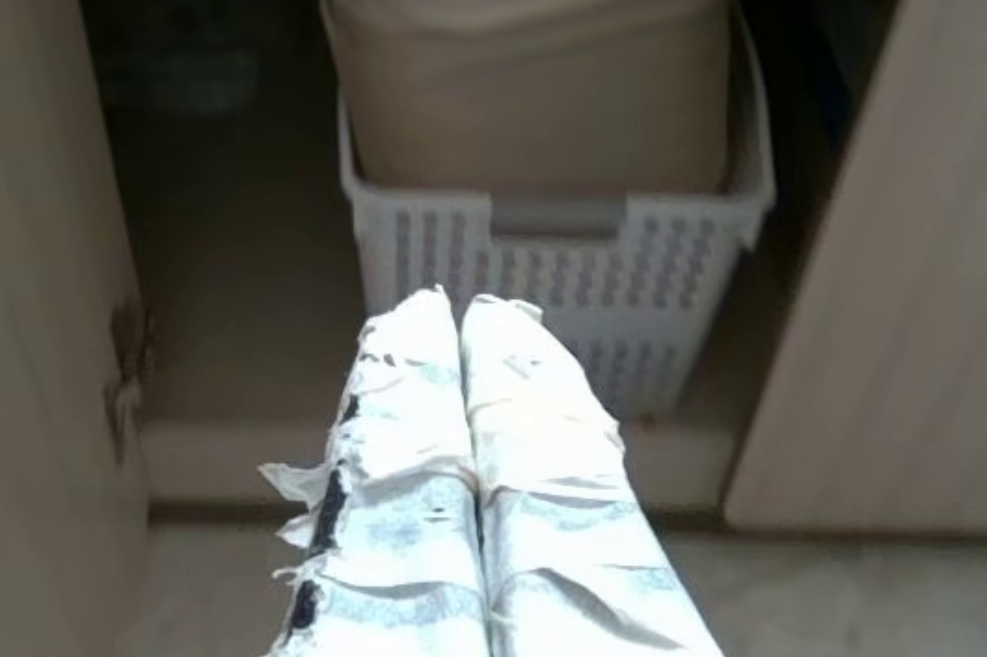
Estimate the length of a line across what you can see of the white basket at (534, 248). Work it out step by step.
Physical span: about 25.1 cm
Opposite edges: (363, 282), (771, 202)
Span in pixels = sqrt((771 - 363)^2 + (282 - 202)^2) = 416 px
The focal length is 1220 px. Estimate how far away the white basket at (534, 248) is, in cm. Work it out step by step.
Distance from the camera = focal length * physical span / span in pixels = 1220 * 25.1 / 416 = 73.6 cm
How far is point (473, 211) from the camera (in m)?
0.718
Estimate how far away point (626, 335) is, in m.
0.803
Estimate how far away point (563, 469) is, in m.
0.096
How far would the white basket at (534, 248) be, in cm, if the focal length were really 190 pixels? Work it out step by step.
Distance from the camera = focal length * physical span / span in pixels = 190 * 25.1 / 416 = 11.5 cm
